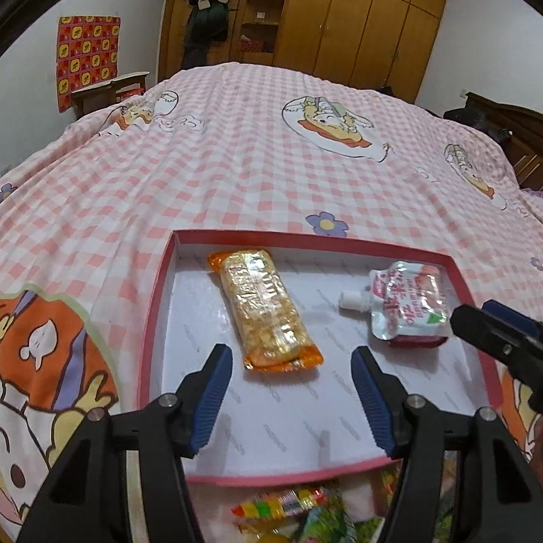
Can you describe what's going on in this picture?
Black gripper fingers with blue pads reach over a shallow box holding a wrapped snack and a spouted pouch, set on a pink checked bedspread with cartoon prints in a bedroom.
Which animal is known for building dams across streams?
The beaver
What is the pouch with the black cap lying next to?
The pouch's cap is actually white, and it lies to the right of a wrapped snack bar.
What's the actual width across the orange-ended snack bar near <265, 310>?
43 millimetres.
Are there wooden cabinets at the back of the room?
Yes, tall wooden cabinets stand along the back wall.
